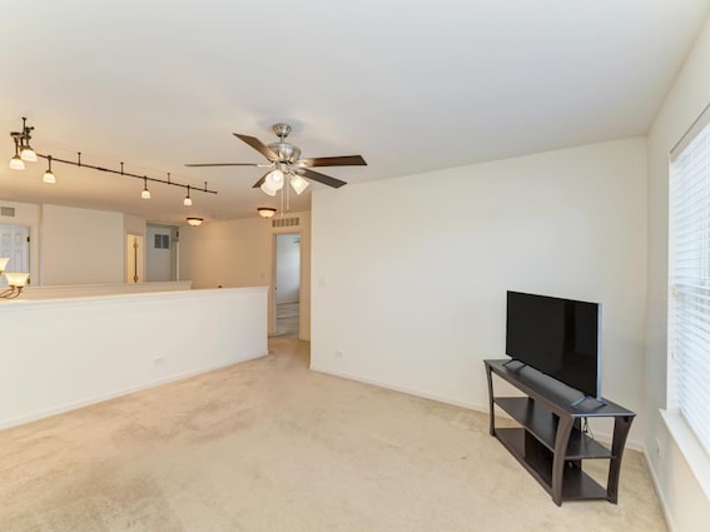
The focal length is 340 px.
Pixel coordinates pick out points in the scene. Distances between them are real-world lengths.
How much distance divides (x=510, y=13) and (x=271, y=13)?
995 mm

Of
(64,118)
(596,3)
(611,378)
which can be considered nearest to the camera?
(596,3)

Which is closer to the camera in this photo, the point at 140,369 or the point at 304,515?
the point at 304,515

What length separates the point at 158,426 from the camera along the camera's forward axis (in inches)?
120

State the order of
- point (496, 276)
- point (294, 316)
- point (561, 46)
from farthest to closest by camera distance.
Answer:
1. point (294, 316)
2. point (496, 276)
3. point (561, 46)

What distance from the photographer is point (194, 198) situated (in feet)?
17.7

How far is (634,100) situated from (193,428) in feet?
13.5

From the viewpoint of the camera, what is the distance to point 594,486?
2264mm

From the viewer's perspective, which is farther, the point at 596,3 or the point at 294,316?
the point at 294,316

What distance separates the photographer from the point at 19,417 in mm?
3059

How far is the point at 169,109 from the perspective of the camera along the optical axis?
2268 mm

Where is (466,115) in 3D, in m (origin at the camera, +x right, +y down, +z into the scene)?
(0.78, -1.06, 2.43)

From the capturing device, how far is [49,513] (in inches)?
76.2

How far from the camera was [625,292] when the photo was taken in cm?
281

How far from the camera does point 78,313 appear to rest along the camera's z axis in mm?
3492

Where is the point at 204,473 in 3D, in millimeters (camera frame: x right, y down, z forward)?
(-1047, 1445, 2347)

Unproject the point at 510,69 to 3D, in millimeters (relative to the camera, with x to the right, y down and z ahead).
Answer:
(830, -1054, 1853)

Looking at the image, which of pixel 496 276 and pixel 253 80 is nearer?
pixel 253 80

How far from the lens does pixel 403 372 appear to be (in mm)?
4051

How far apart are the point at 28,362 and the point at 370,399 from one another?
132 inches

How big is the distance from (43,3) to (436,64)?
174cm

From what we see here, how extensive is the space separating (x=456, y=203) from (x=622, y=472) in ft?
8.48

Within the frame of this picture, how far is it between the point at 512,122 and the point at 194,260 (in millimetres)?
8023
